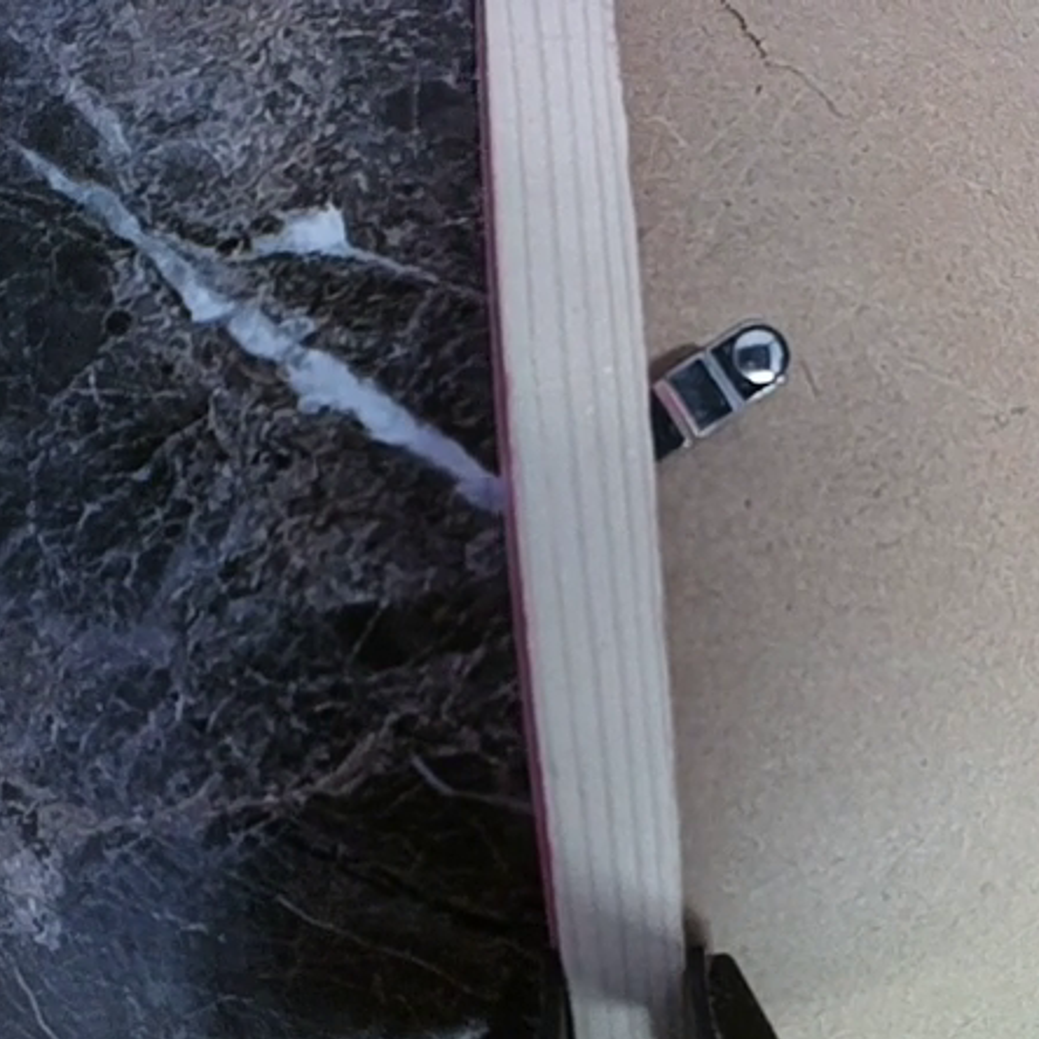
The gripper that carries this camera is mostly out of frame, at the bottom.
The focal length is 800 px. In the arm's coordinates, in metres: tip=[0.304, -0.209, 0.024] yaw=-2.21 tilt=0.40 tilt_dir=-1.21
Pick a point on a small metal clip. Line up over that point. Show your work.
Small metal clip: pixel (714, 384)
Going straight down, the gripper lands at: (613, 955)
Error right in the image ≈ 0.013 m
Error up in the image ≈ 0.075 m
Image right, in the arm's axes = (cos(yaw), sin(yaw)) = (cos(-2.21), sin(-2.21)) = (-0.597, -0.803)
Image up, in the arm's axes = (-sin(yaw), cos(yaw)) = (0.803, -0.597)
Move = error right · image right + error up · image up = 0.013 · (-0.597, -0.803) + 0.075 · (0.803, -0.597) = (0.052, -0.055) m
Goal = tip + move = (0.304, -0.209) + (0.052, -0.055) = (0.356, -0.264) m
Length of the move = √(0.052² + (-0.055)²) = 0.076 m
Lined up before moving (within 0.02 m)? 0.076 ≥ 0.02, so no
